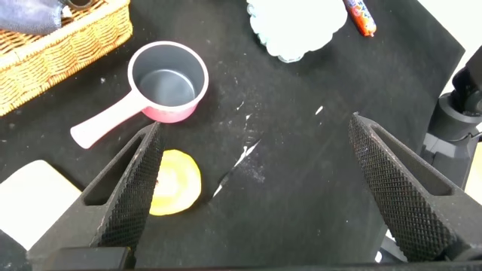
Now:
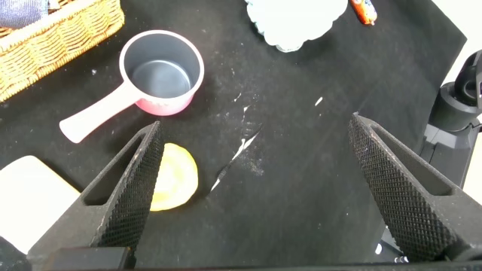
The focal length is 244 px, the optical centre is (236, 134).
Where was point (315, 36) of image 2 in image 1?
[316, 47]
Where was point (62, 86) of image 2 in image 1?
[72, 94]
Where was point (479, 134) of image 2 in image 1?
[478, 144]
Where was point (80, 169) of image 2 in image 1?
[88, 174]
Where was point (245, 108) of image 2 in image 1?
[247, 116]
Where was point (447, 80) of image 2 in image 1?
[446, 90]
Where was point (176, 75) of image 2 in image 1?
[181, 84]
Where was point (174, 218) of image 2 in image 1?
[177, 223]
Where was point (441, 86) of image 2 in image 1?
[440, 96]
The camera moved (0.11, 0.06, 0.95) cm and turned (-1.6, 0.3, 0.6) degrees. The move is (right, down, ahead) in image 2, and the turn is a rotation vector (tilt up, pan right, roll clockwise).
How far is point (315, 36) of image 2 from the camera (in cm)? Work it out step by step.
In image 1: (316, 47)
Lens distortion: small
Without the rotation = (316, 47) rotated by (1.6, -0.3, -0.6) degrees = (314, 39)
Parallax in y = 39 - 36 = 3 px, too small to triangulate
Depth ≈ 35.3 cm
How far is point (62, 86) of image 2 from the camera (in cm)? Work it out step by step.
In image 1: (72, 94)
Lens distortion: small
Without the rotation = (72, 94) rotated by (1.6, -0.3, -0.6) degrees = (69, 89)
Parallax in x = 69 - 62 = 7 px, too small to triangulate
Depth ≈ 27.4 cm
